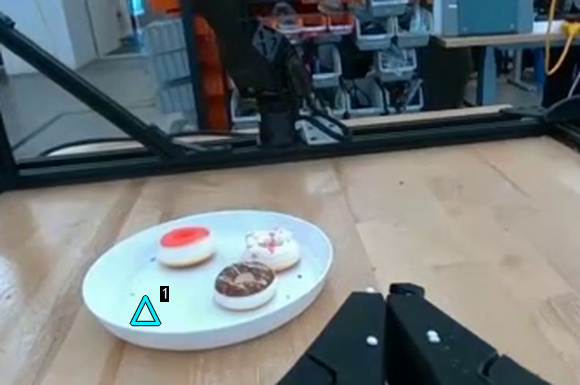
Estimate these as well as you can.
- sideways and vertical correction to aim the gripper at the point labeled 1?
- 15.1 cm to the left / 16.8 cm down
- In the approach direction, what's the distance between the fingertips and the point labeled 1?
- 27.7 cm
